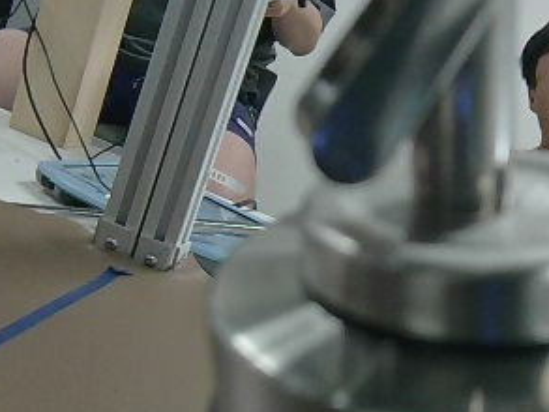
Report the point-to-point distance between the spot at 107,411 and the spot at 79,128. (in inches) Use a full sentence.
The straight-line distance between the spot at 107,411 and the spot at 79,128 is 38.8 inches.
Report the point-to-point distance between the spot at 124,279 and the spot at 21,285. (in inches) Use a full sentence.
The straight-line distance between the spot at 124,279 and the spot at 21,285 is 3.3 inches.
Report the point-to-point distance between the spot at 44,396 and the spot at 379,298. (in inches) Use a full sentence.
The straight-line distance between the spot at 44,396 and the spot at 379,298 is 12.2 inches.
Now determine: the spot at 44,396 or the spot at 124,279, which is farther from the camera? Use a full sentence.
Of the spot at 44,396 and the spot at 124,279, the more distant from the viewpoint is the spot at 124,279.
Say whether the spot at 79,128 is located less than 120 inches from the camera that shot this. Reply YES or NO.
YES.
Which sits further from the lens, the spot at 379,298 or the spot at 107,411? Use a full sentence.
Comparing how far the spot at 107,411 and the spot at 379,298 are from the camera, the farther is the spot at 107,411.
Work out how far the spot at 308,366 is from the camera's viewpoint. (in inches) Use a full sentence.
The spot at 308,366 appears at a camera distance of 7.7 inches.
